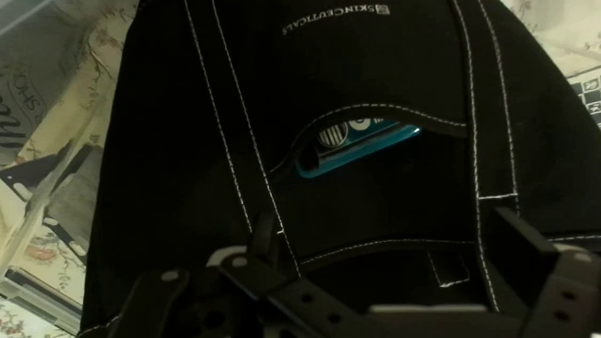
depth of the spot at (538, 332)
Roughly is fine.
8 cm
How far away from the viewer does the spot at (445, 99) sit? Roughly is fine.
30 cm
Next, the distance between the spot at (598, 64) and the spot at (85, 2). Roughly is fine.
58 cm
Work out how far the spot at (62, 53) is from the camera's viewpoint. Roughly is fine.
40 cm
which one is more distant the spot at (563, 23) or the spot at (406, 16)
The spot at (563, 23)
